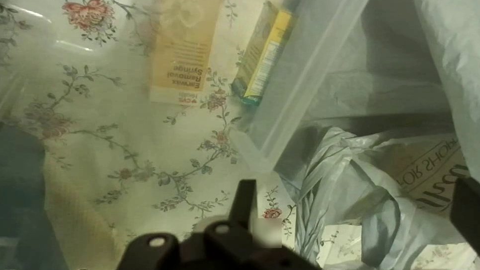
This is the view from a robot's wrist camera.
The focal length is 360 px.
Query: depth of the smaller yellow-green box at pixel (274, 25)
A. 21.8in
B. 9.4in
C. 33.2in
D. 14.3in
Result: D. 14.3in
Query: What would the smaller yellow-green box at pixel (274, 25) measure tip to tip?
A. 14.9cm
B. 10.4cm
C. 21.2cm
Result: B. 10.4cm
